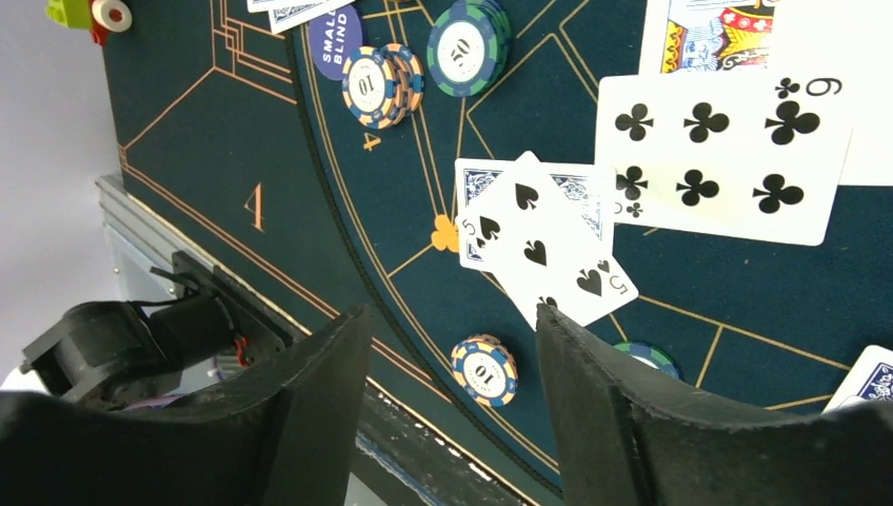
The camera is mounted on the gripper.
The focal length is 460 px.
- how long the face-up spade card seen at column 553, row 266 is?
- 3.4 inches
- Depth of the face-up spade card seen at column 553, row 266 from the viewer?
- 9.3 inches
